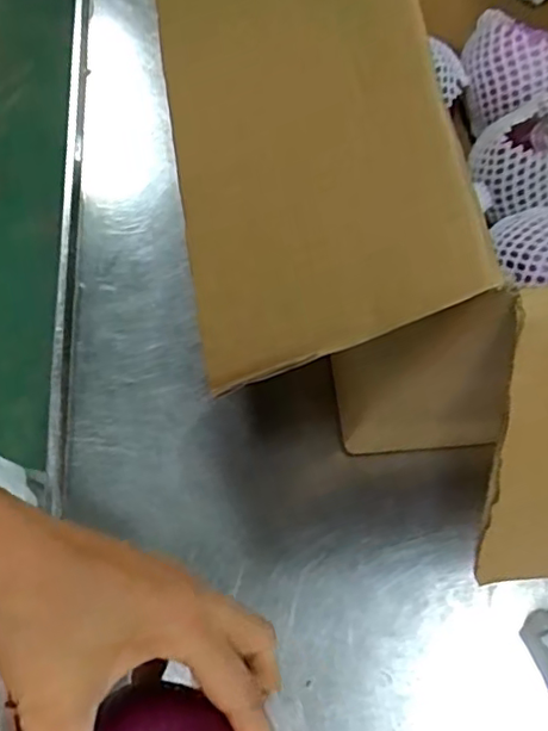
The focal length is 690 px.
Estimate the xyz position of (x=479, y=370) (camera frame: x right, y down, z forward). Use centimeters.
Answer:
(10.4, 0.3, 36.3)

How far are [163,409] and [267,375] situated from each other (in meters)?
0.218

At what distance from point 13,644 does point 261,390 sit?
13.39 inches

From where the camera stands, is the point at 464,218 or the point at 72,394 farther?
the point at 72,394

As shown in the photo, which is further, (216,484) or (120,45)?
(120,45)

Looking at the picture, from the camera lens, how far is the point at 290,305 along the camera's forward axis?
1.105 ft

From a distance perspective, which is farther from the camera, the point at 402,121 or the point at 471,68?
the point at 471,68

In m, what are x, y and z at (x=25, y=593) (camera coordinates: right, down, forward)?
(-0.087, 0.080, 0.229)

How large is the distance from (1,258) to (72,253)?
3.273 feet

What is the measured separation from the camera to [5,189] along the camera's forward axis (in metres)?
1.536

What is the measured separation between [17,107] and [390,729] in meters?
1.564

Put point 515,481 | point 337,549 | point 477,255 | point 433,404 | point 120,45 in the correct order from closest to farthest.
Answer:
point 477,255, point 515,481, point 433,404, point 337,549, point 120,45

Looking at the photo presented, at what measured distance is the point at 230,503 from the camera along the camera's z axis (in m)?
0.522

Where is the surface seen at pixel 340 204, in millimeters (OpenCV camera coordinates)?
(31, -76, 339)

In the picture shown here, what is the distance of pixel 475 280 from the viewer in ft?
0.926

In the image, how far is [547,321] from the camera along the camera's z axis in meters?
0.289

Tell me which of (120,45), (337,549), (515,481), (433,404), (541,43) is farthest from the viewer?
(120,45)

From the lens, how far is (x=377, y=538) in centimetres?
51.7

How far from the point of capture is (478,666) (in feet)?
1.623

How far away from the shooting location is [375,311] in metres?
0.308

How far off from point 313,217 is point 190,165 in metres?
0.093

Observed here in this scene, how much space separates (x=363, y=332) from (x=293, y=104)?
0.138 meters

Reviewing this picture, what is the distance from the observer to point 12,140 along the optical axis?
1572mm
